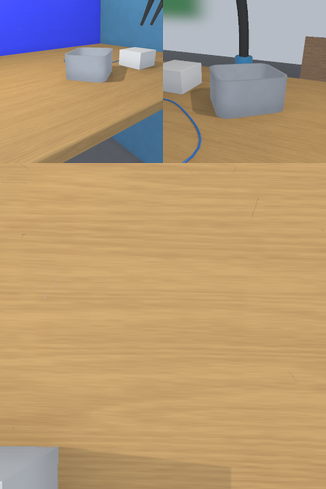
Find the distance between pixel (298, 209) and the camera. Tell me briefly.
It's roughly 27.1cm from the lens.

Need depth of pixel (236, 314) from the camera. Tell me briefly.
Close to 27.4cm.

Determine whether pixel (324, 225) is positioned at a distance of less than 10cm from the camera. (Y/N)
N

For this image, determine the depth of pixel (183, 385). Tell me briefly.
Estimated at 27.7cm.

